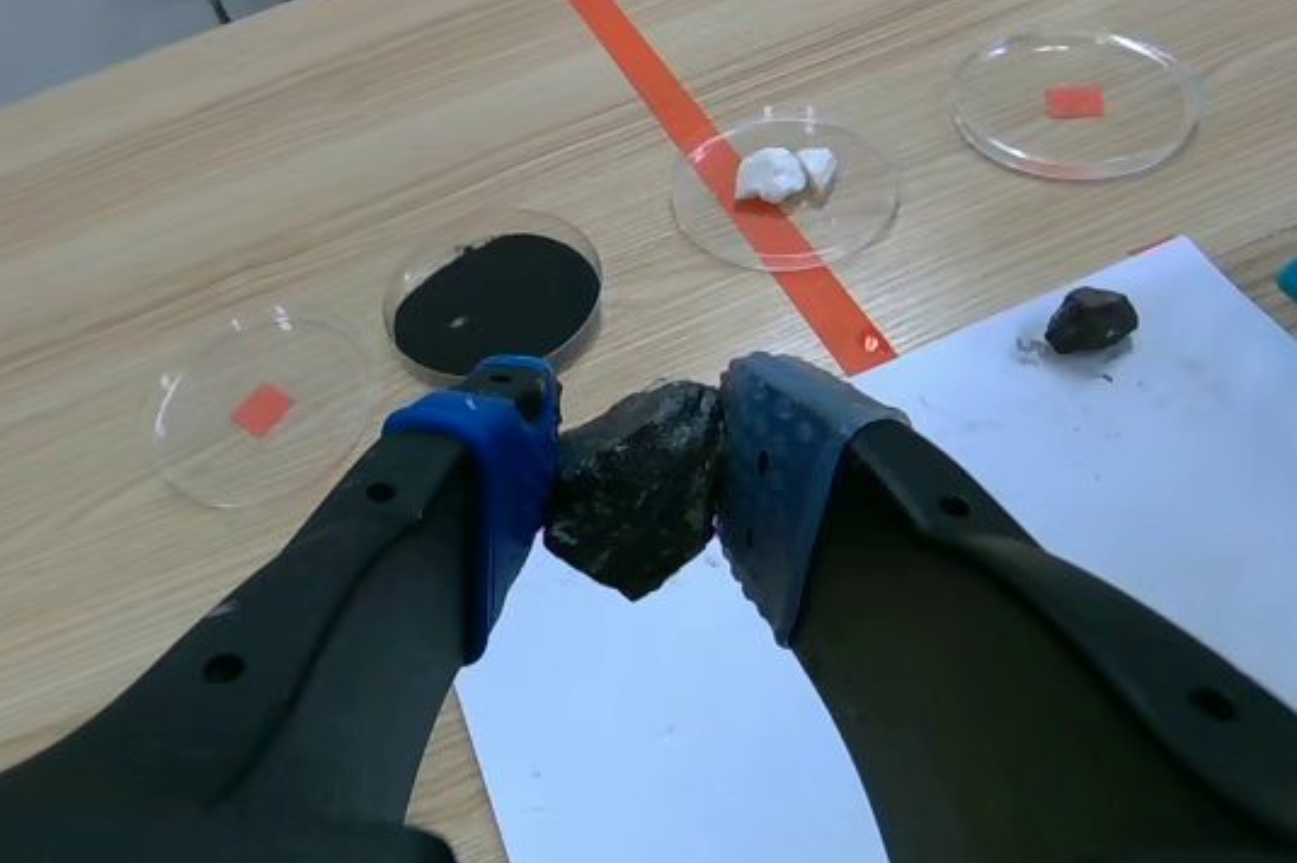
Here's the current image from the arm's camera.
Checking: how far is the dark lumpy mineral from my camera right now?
Around 141 millimeters

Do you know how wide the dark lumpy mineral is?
Around 24 millimeters

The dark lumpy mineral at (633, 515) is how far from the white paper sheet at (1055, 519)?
Around 213 millimeters

